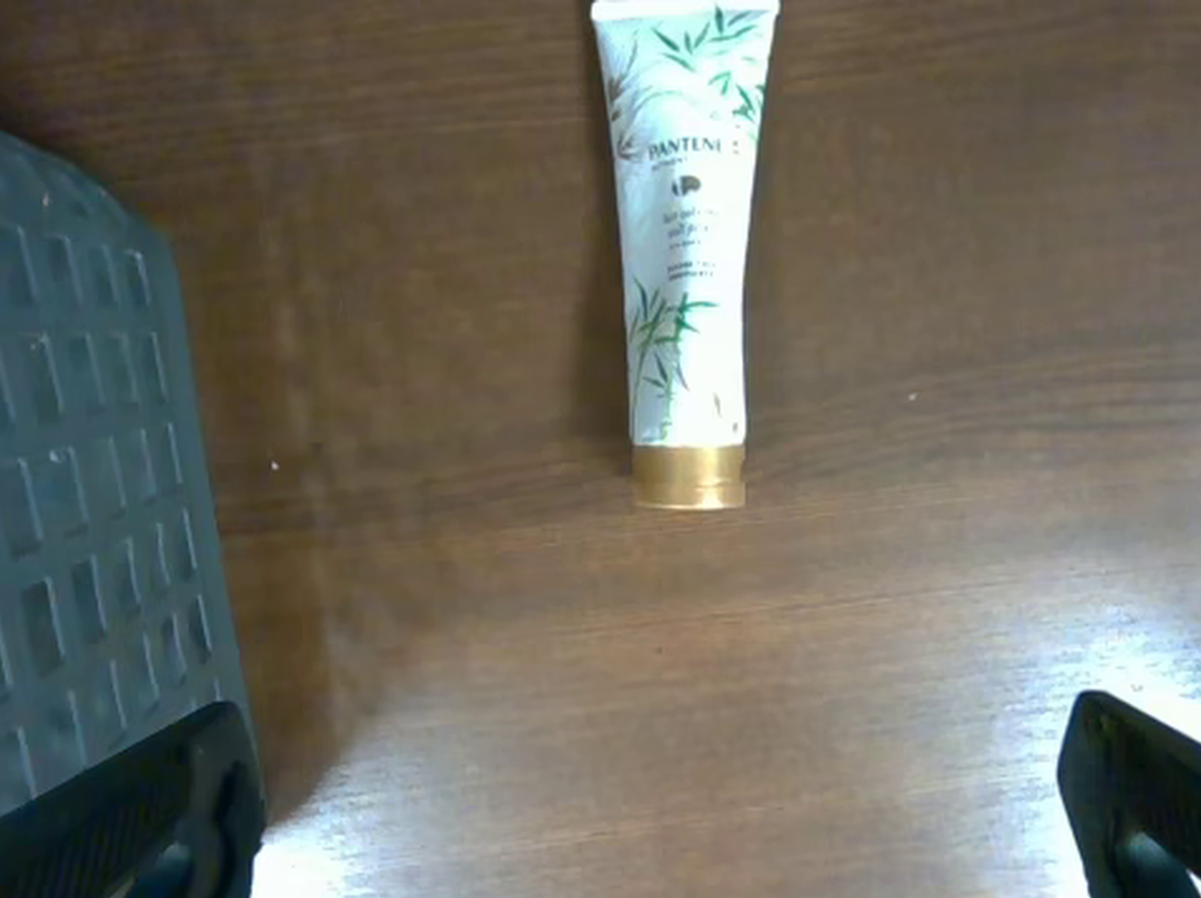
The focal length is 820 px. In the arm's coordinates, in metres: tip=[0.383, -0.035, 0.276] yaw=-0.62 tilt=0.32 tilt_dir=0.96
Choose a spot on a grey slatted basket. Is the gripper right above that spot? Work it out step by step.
Grey slatted basket: at (44, 612)
Where the gripper would land: (665, 458)
Gap right in the image ≈ -0.186 m
Gap up in the image ≈ -0.036 m
Image right, in the arm's axes = (cos(yaw), sin(yaw)) = (cos(-0.62), sin(-0.62)) = (0.814, -0.581)
Image up, in the arm's axes = (-sin(yaw), cos(yaw)) = (0.581, 0.814)
Move = gap right · image right + gap up · image up = -0.186 · (0.814, -0.581) + (-0.036) · (0.581, 0.814) = (-0.172, 0.079) m
New position = tip + move = (0.383, -0.035) + (-0.172, 0.079) = (0.211, 0.044) m
Length of the move = √((-0.172)² + 0.079²) = 0.189 m
Lined up (within 0.02 m)? 0.189 ≥ 0.02, so no
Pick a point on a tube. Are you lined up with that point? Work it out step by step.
Tube: at (688, 49)
Where the gripper would land: (665, 458)
Gap right in the image ≈ 0.007 m
Gap up in the image ≈ 0.166 m
Image right, in the arm's axes = (cos(yaw), sin(yaw)) = (cos(-0.62), sin(-0.62)) = (0.814, -0.581)
Image up, in the arm's axes = (-sin(yaw), cos(yaw)) = (0.581, 0.814)
Move = gap right · image right + gap up · image up = 0.007 · (0.814, -0.581) + 0.166 · (0.581, 0.814) = (0.102, 0.131) m
New position = tip + move = (0.383, -0.035) + (0.102, 0.131) = (0.485, 0.096) m
Length of the move = √(0.102² + 0.131²) = 0.166 m
Lined up (within 0.02 m)? 0.166 ≥ 0.02, so no
